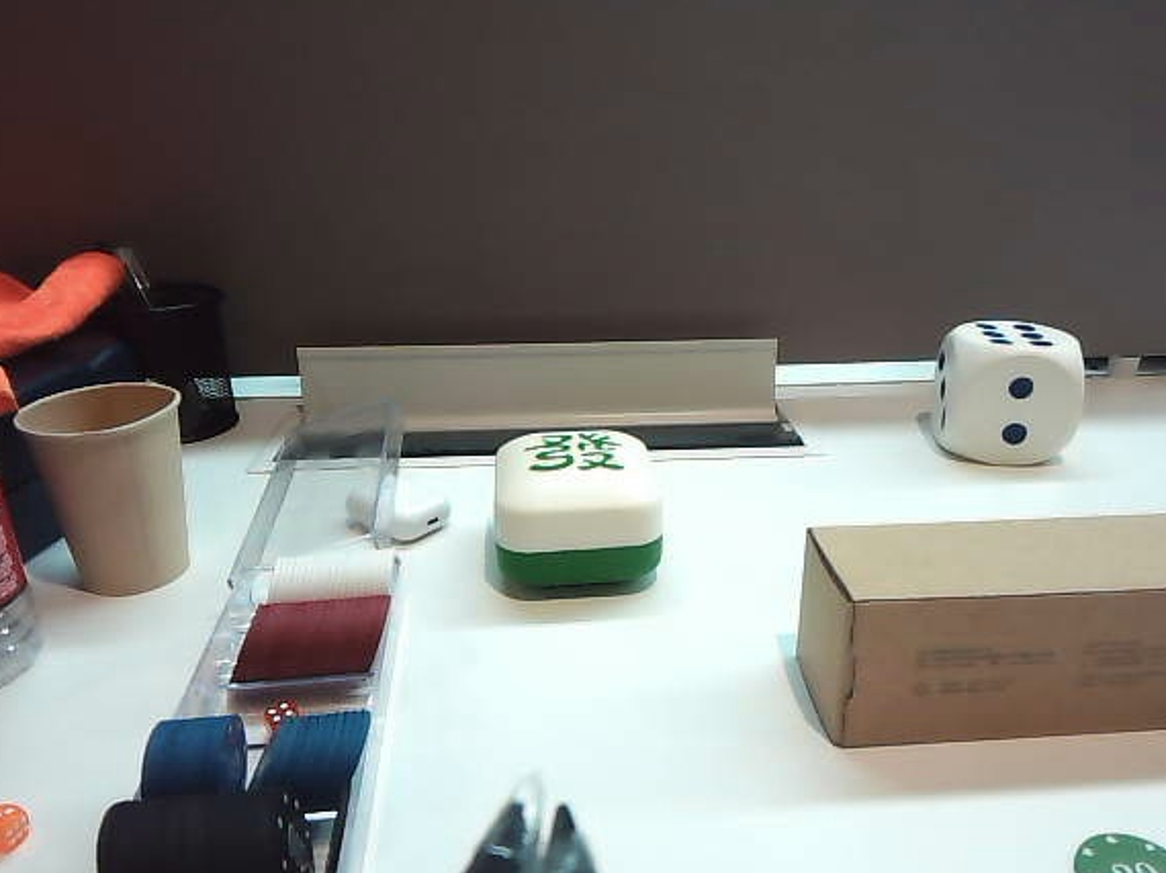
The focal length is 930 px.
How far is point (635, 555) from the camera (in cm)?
46.1
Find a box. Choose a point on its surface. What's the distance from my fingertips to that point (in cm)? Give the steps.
Where the fingertips would meet: at (534, 842), depth ~ 9.5 cm
Box: at (1101, 622), depth ~ 35.7 cm
Ahead = object depth - fingertip depth = 35.7 - 9.5 = 26.2 cm
Right of the fingertips ~ 19.2 cm
Down from the fingertips ~ 2.0 cm
Total distance = sqrt(ahead**2 + right**2 + down**2) = sqrt(26.2**2 + 19.2**2 + 2.0**2) = 32.5 cm
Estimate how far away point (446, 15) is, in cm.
62.9
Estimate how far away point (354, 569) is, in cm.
42.2
